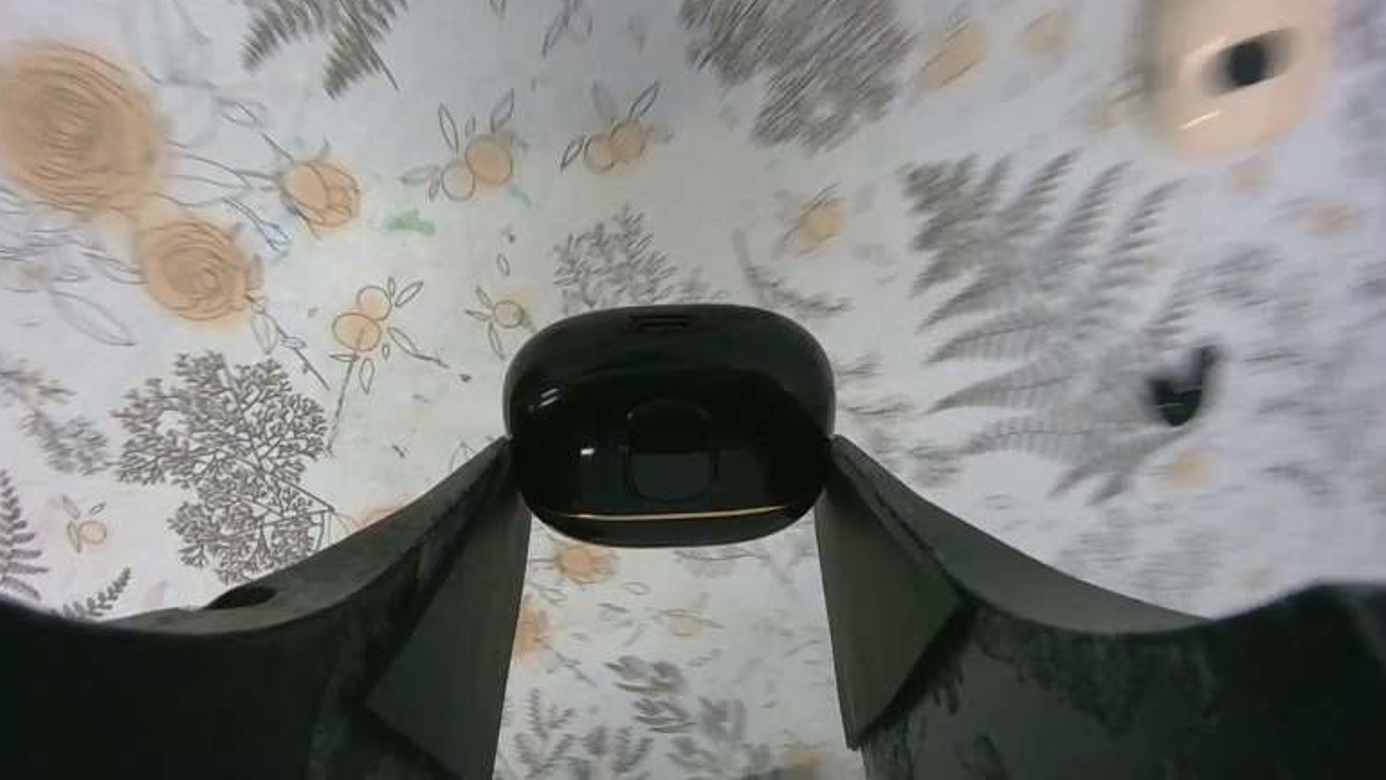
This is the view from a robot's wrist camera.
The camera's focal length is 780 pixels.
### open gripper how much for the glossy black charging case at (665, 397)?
Around 53 mm across.

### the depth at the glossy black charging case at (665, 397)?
I'd estimate 121 mm.

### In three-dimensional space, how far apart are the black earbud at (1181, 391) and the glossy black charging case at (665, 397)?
Roughly 232 mm in a straight line.

